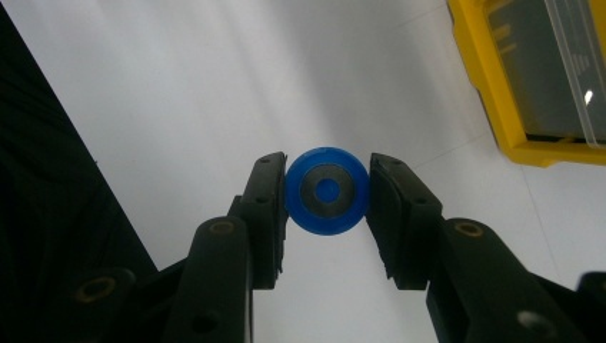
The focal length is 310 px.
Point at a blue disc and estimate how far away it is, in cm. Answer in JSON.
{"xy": [326, 176], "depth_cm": 9.0}
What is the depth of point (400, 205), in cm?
7.7
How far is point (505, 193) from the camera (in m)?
0.29
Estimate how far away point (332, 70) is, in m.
0.27
